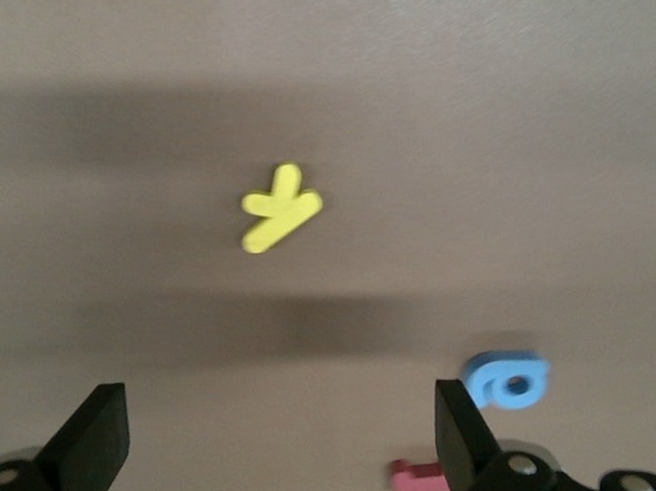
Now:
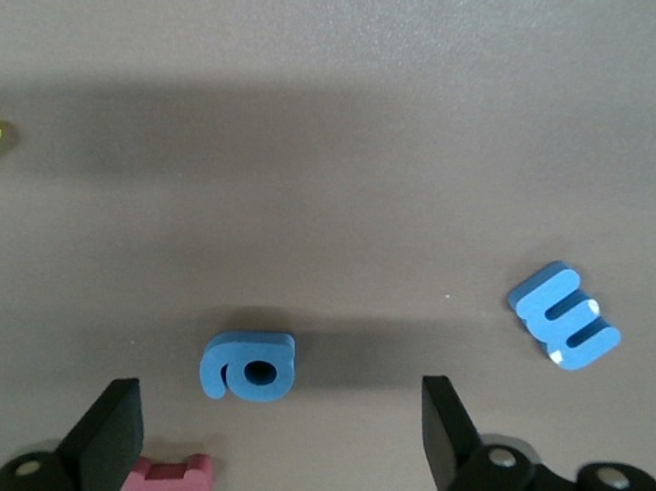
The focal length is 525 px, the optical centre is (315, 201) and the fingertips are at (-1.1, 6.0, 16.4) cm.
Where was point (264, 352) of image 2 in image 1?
[521, 368]
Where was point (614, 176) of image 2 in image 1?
out of view
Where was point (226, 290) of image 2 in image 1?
[489, 318]
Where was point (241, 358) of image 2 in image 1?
[503, 374]
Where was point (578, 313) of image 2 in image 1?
out of view
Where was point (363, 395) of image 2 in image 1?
[591, 400]
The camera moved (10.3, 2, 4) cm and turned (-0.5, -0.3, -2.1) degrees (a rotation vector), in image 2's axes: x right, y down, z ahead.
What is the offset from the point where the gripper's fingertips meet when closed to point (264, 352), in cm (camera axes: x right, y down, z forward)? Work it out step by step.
Match in image 1: (521, 368)
Lens distortion: small
With the camera's turn undone = (521, 368) rotated by (0.5, 0.3, 2.1) degrees = (517, 371)
Parallax in x = 517 − 264 = 253 px
Pixels from centre = 517 − 315 = 202 px
Depth = (focal length × move right − pixels from centre × move ahead) ÷ parallax = (525 × 10.3 − 202 × 4) ÷ 253 = (5407.5 − 808) ÷ 253 = 4599.5 ÷ 253 = 18.2 cm
Right of the camera = (x − centre x) × depth ÷ focal length = (264 − 315) × 18.2 ÷ 525 = -1.8 cm
Down from the camera = (y − centre y) × depth ÷ focal length = (352 − 201) × 18.2 ÷ 525 = 5.2 cm
From the fingertips = (right, down, depth) − fingertips = (-1.8, 5.2, 18.2) − (-1.1, 6.0, 16.4) = (-0.7, -0.8, 1.8) cm
Would closing now pinch that exact spot? no
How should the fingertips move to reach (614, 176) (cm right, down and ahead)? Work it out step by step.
Match in image 1: out of view, so can't triangulate
Estimated depth ≈ 17.2 cm
Right of the camera = (x − centre x) × depth ÷ focal length = (614 − 315) × 17.2 ÷ 525 = 9.8 cm
Down from the camera = (y − centre y) × depth ÷ focal length = (176 − 201) × 17.2 ÷ 525 = -0.8 cm
From the fingertips = (right, down, depth) − fingertips = (9.8, -0.8, 17.2) − (-1.1, 6.0, 16.4) = (10.9, -6.8, 0.8) cm
Would closing now pinch that exact spot? no
